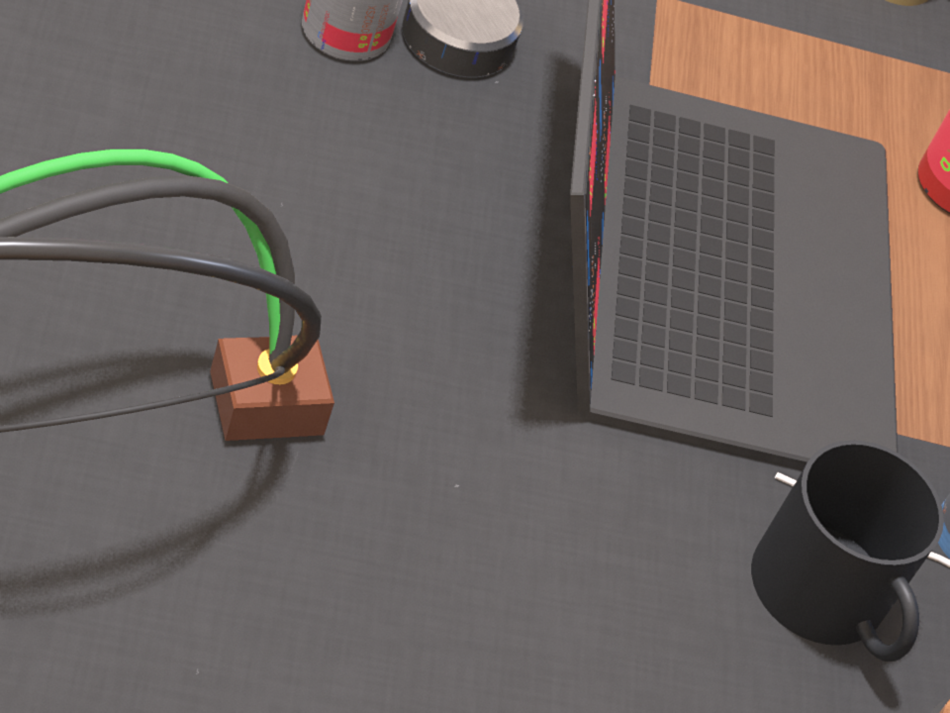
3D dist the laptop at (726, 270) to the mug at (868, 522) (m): 0.2
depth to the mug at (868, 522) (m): 1.4
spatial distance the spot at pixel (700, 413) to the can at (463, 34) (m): 0.3
